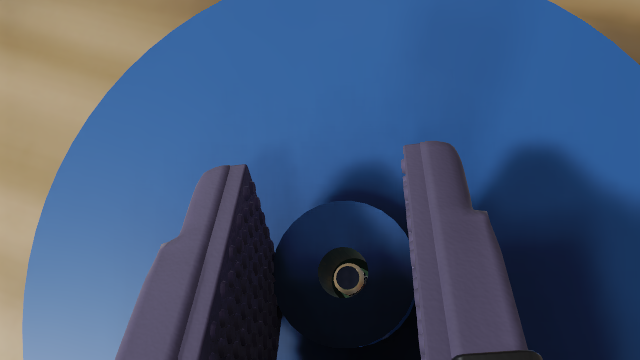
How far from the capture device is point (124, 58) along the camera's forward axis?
286 mm

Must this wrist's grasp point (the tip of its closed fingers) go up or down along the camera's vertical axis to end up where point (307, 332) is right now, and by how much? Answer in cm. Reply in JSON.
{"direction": "down", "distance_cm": 2.3}

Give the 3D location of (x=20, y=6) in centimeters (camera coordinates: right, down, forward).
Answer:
(-15.3, -8.9, 30.4)

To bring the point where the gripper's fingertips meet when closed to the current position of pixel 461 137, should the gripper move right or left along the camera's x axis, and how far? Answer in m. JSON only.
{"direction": "right", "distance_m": 0.031}

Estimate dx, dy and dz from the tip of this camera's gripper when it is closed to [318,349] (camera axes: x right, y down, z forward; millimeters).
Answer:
(-4, 31, 11)

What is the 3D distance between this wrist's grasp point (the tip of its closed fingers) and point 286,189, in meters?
0.027

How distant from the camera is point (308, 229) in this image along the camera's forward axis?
0.133 metres

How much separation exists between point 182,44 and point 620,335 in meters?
0.134

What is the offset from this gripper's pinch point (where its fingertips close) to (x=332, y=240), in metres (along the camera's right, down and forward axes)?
(-0.001, 0.004, 0.001)

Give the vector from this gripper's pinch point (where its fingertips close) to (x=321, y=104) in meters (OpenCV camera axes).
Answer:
(-0.004, -0.029, 0.027)

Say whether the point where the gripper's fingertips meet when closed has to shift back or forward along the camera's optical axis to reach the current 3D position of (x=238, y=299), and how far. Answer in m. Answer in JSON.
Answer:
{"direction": "back", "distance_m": 0.027}

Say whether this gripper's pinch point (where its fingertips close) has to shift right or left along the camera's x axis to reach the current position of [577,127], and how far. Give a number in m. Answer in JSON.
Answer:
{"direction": "right", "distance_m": 0.059}

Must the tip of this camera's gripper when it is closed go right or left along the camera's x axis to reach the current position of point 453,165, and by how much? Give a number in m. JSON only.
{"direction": "right", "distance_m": 0.020}

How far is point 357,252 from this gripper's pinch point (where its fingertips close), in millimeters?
9

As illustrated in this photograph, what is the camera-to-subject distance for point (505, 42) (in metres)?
0.154

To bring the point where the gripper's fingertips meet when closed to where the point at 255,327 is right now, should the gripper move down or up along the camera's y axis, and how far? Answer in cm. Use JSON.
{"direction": "down", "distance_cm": 1.9}

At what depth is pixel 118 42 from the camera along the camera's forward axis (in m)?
0.289

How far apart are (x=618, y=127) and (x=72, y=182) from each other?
0.143 meters

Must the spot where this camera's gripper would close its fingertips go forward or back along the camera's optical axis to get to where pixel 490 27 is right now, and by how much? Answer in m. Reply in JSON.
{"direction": "forward", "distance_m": 0.024}

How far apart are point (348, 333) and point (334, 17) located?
0.282ft
